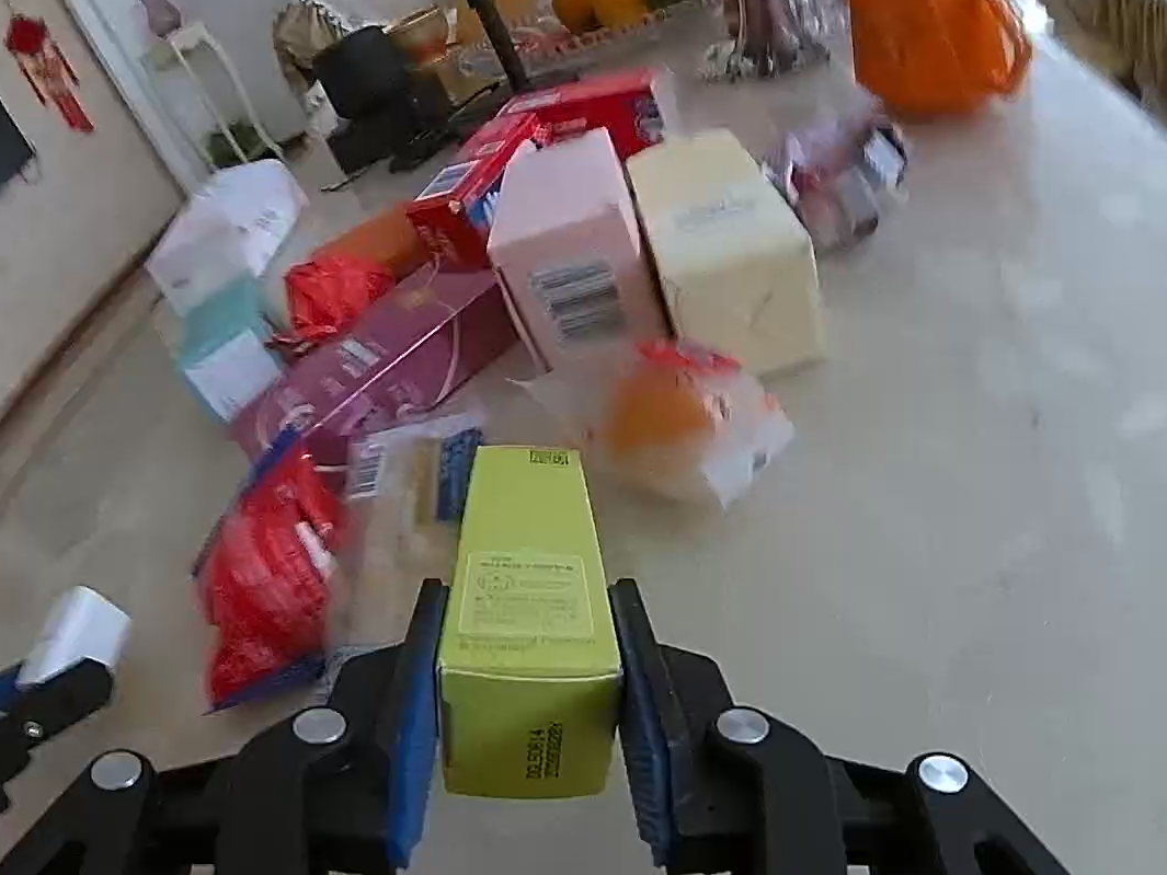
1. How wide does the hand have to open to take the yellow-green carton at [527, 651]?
2.6cm
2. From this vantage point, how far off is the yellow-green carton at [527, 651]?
9.7cm
